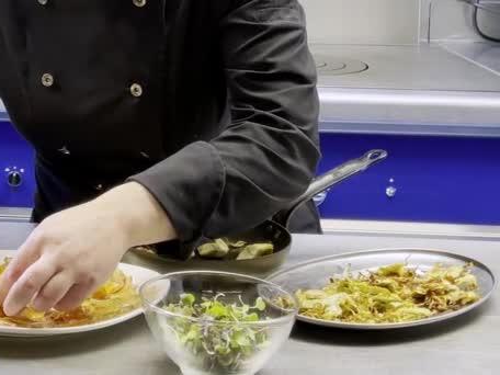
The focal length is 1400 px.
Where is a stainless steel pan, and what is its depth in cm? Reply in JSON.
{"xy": [260, 231], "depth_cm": 178.5}
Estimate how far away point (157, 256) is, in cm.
170.1
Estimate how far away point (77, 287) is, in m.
1.453
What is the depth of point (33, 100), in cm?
187.4
